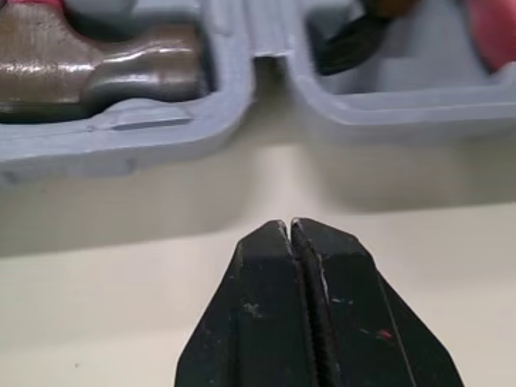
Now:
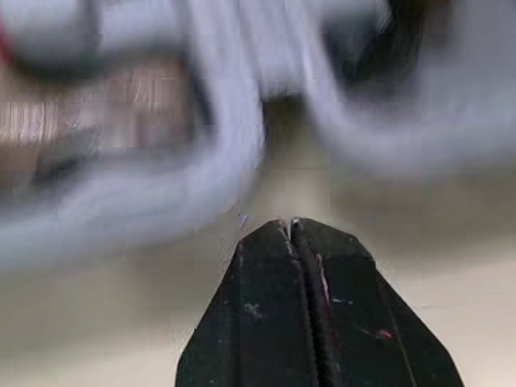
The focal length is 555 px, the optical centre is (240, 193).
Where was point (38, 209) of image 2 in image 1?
[78, 123]
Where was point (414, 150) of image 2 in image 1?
[364, 116]
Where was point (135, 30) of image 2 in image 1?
[164, 1]
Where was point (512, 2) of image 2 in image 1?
[455, 17]
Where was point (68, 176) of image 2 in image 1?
[103, 104]
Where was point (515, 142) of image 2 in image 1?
[440, 120]
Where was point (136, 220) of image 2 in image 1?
[150, 141]
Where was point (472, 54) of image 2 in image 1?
[418, 52]
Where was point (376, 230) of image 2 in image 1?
[329, 175]
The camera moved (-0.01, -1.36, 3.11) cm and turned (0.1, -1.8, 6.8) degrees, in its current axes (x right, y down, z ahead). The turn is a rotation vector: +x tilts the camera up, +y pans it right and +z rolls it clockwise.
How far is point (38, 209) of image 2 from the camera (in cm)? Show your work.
Match in image 1: (78, 123)
Lens distortion: small
Without the rotation = (78, 123) rotated by (-0.1, 1.8, -6.8) degrees = (90, 143)
Disparity in y = 143 − 209 = -66 px
Pixels from centre = 143 − 193 = -50 px
Depth = (focal length × move down − pixels from centre × move ahead) ÷ disparity = (555 × (-1.36) − (-50) × 3.11) ÷ (-66) = (-754.8 − (-155.5)) ÷ (-66) = -599.3 ÷ (-66) = 9.1 cm
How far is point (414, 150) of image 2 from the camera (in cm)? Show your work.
Match in image 1: (364, 116)
Lens distortion: small
Without the rotation = (364, 116) rotated by (-0.1, 1.8, -6.8) degrees = (372, 101)
Disparity in y = 101 − 150 = -49 px
Pixels from centre = 101 − 193 = -92 px
Depth = (focal length × move down − pixels from centre × move ahead) ÷ disparity = (555 × (-1.36) − (-92) × 3.11) ÷ (-49) = (-754.8 − (-286.12)) ÷ (-49) = -468.68 ÷ (-49) = 9.6 cm
